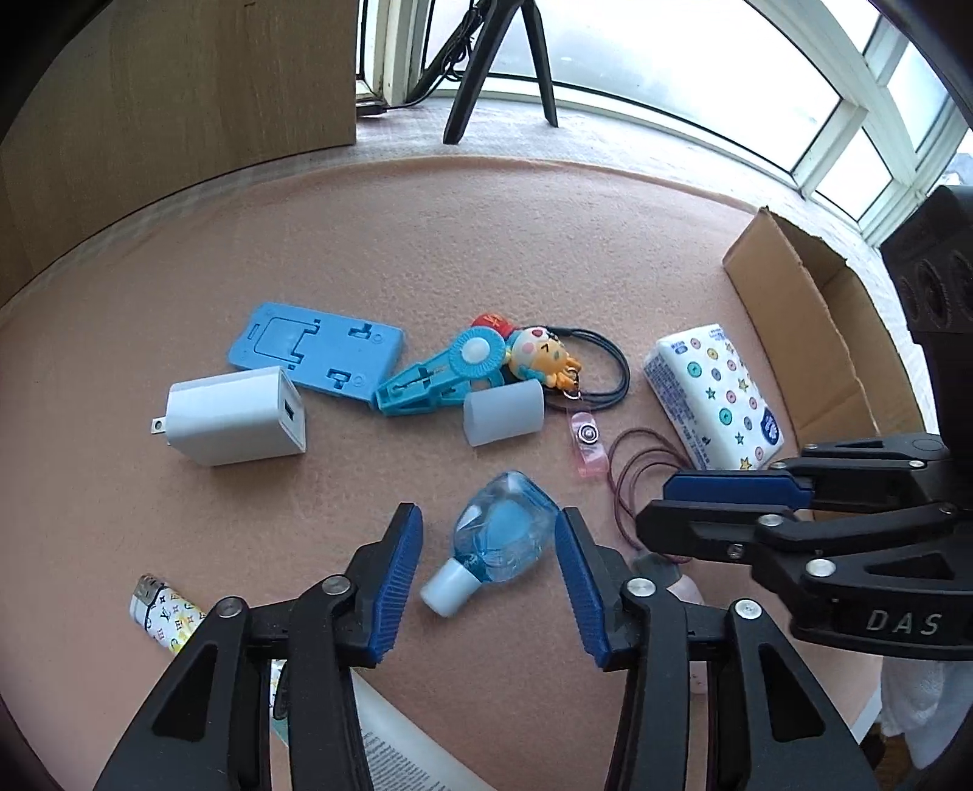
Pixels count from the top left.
To slide the white USB charger toward the grey cap at (503, 412), which way do I push it, right or left, from the camera's view?
(1) left (2) right
2
If this photo were flipped left-to-right, would the blue clip appear to the left or right of the white USB charger?
(1) left (2) right
1
To push the blue phone stand at (317, 350) off the nearer of the photo's left and right edges, which side of it do I poke, left or right?
(1) right (2) left
1
